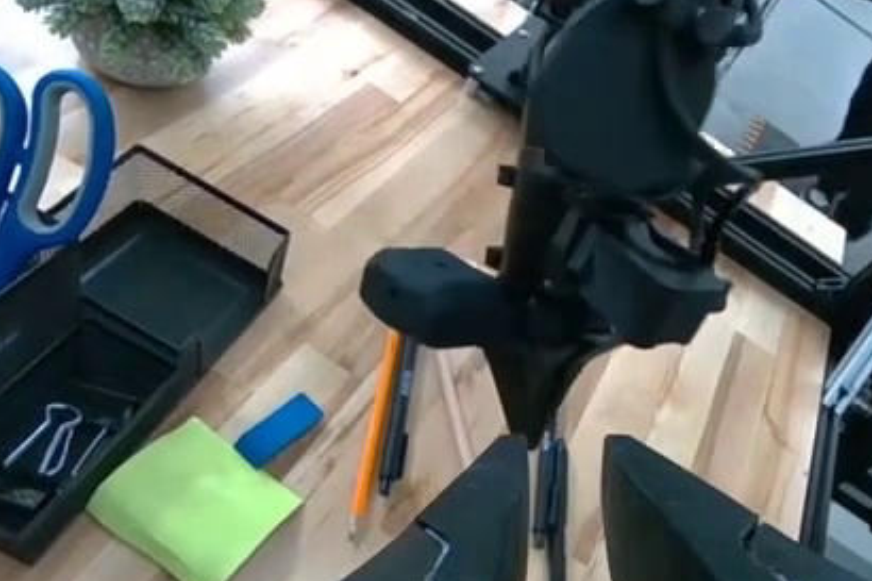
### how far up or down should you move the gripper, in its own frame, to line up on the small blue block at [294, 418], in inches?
4.5 inches down.

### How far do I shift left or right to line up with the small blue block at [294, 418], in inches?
5.4 inches left.

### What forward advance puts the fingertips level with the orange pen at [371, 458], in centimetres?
25.6 centimetres.

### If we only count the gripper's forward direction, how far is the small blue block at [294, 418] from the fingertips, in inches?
10.1 inches.

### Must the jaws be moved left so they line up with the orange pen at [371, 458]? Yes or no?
Yes.

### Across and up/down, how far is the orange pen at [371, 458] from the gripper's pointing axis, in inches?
3.7 inches left / 5.5 inches down.

